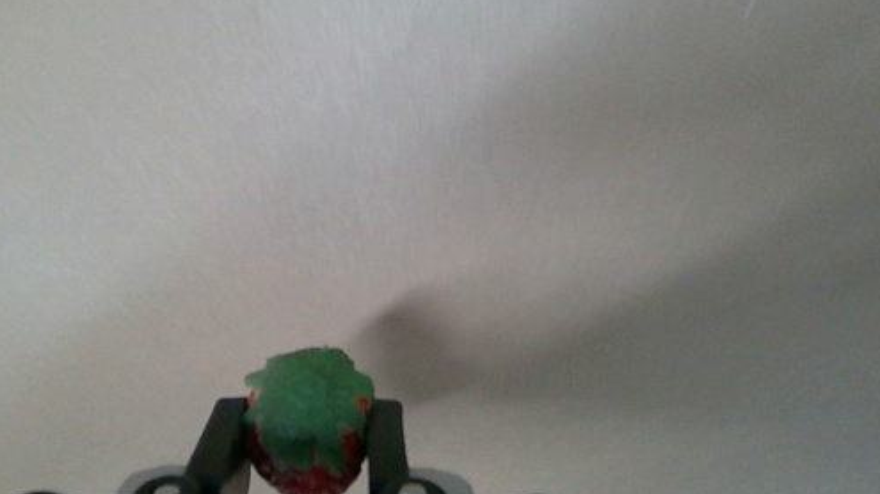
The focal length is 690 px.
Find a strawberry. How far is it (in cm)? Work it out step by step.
Location: (310, 400)
Edges: (244, 423), (365, 423)
Span in the image = 365 - 244 = 121 px
True span ≈ 2.6 cm
Depth = focal length × true span / span in the image = 690 × 2.6 / 121 = 14.8 cm
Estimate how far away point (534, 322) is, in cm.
18.4
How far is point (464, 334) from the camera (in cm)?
19.1
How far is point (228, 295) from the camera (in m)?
0.213
